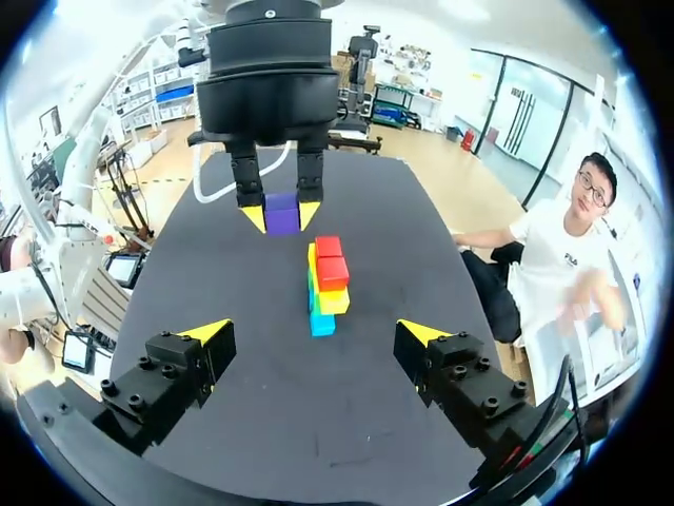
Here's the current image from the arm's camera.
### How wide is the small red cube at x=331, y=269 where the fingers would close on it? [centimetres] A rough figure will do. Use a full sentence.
The small red cube at x=331, y=269 has a width of 3 cm.

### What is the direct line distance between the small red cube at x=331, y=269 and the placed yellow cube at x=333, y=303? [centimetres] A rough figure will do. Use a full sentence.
The small red cube at x=331, y=269 and the placed yellow cube at x=333, y=303 sit about 4 cm from each other.

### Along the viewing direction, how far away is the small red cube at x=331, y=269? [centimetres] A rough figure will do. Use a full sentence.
The depth of the small red cube at x=331, y=269 is 24 cm.

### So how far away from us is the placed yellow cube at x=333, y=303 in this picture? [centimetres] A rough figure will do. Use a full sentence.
Looking through the camera, the placed yellow cube at x=333, y=303 is about 25 cm away.

